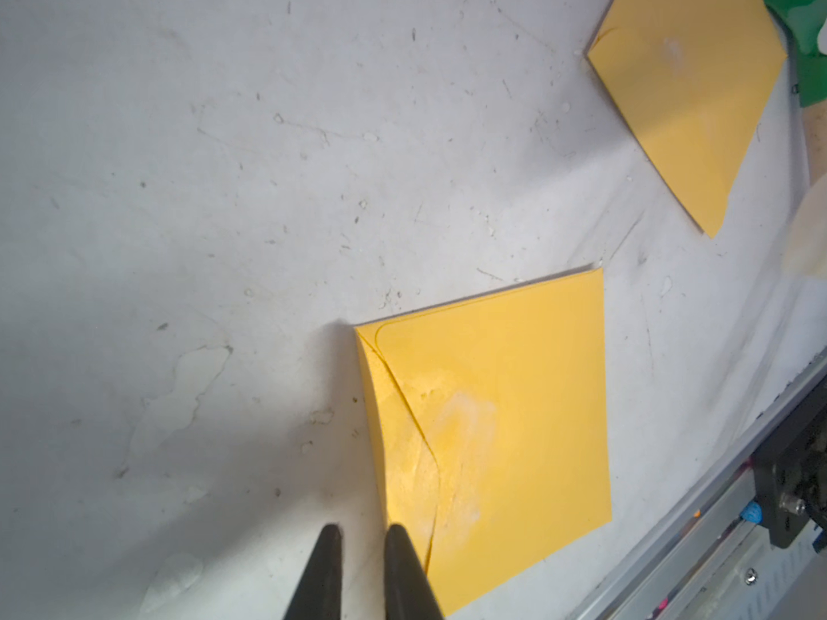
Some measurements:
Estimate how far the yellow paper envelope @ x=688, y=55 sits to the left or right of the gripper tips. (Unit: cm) 14.1 right
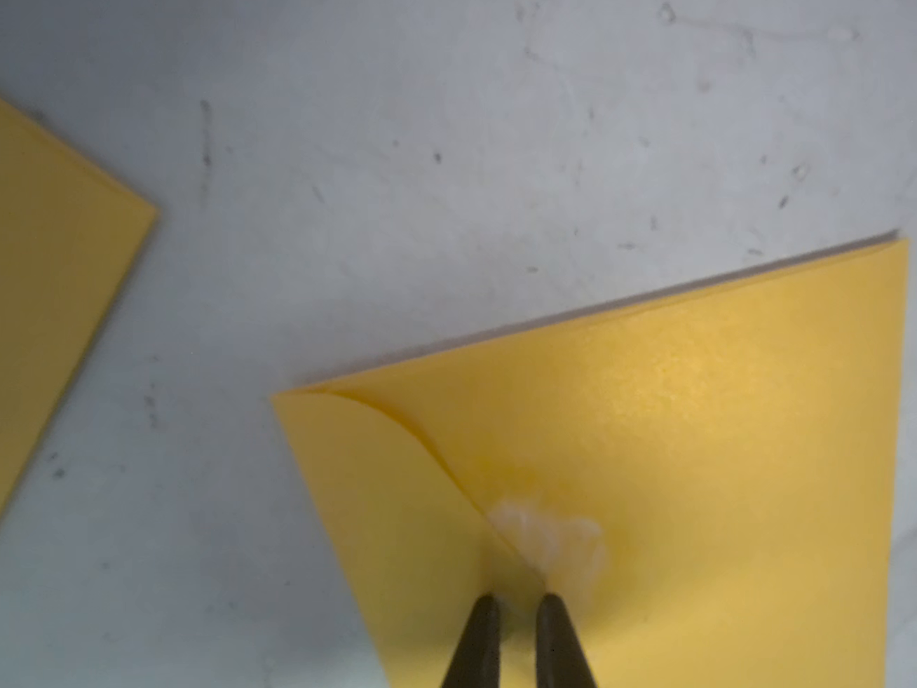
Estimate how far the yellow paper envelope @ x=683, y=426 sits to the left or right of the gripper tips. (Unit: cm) 2.9 right
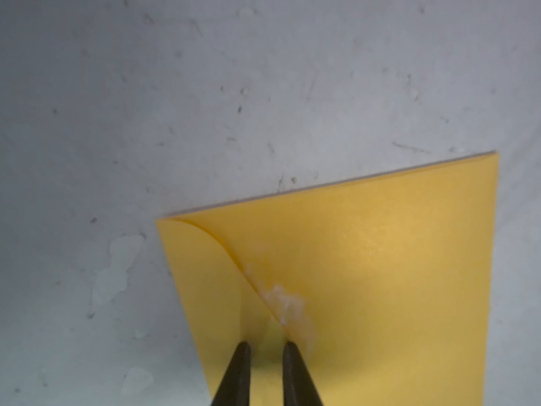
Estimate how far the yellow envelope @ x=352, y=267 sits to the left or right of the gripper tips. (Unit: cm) 2.9 right
